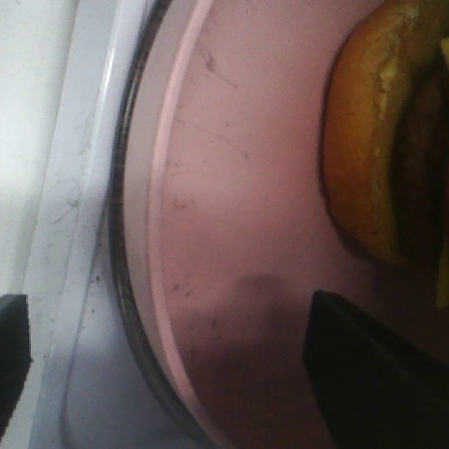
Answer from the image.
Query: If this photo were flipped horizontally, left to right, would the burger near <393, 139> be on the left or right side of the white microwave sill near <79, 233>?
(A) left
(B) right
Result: A
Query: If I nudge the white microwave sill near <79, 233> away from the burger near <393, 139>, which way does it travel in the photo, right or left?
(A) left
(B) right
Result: A
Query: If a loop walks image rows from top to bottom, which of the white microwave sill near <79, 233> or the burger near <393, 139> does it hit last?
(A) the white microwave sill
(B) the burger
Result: A
